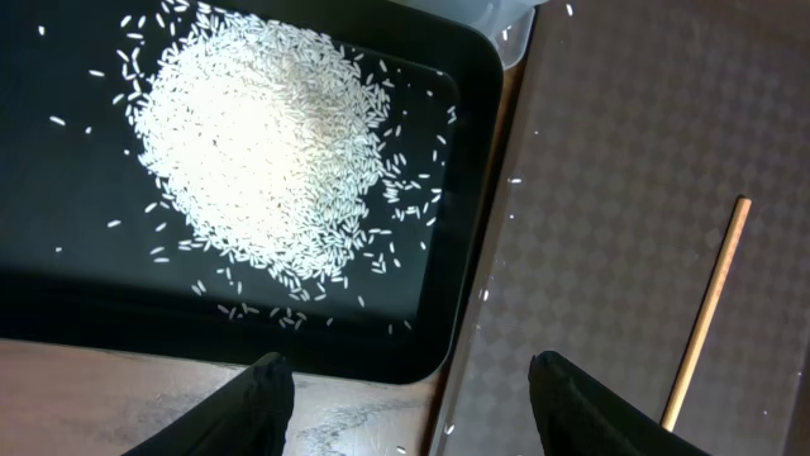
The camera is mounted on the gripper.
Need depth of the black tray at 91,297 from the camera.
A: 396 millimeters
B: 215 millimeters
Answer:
B
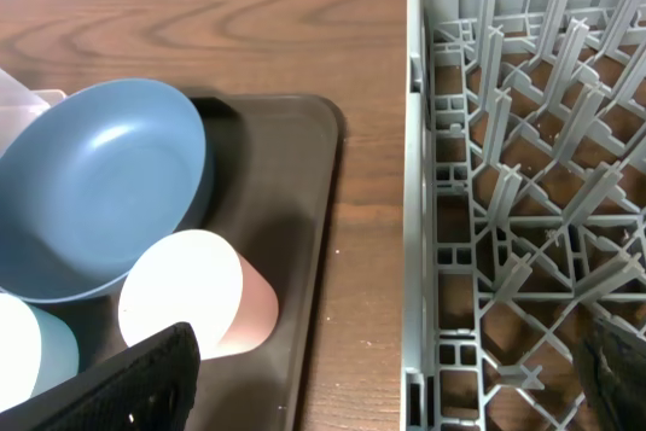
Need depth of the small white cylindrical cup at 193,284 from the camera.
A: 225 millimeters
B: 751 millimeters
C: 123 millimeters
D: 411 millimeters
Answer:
A
